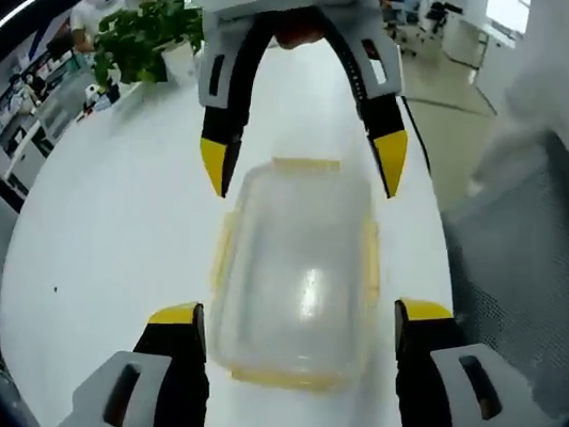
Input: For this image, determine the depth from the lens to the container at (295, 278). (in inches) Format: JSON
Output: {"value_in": 9}
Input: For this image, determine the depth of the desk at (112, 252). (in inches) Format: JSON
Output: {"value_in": 10}
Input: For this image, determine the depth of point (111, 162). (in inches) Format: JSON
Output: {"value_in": 14}
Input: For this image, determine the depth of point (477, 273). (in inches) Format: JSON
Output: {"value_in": 7}
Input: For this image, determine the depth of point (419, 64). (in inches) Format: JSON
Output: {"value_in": 75}
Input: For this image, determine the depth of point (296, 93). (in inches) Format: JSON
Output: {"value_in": 15}
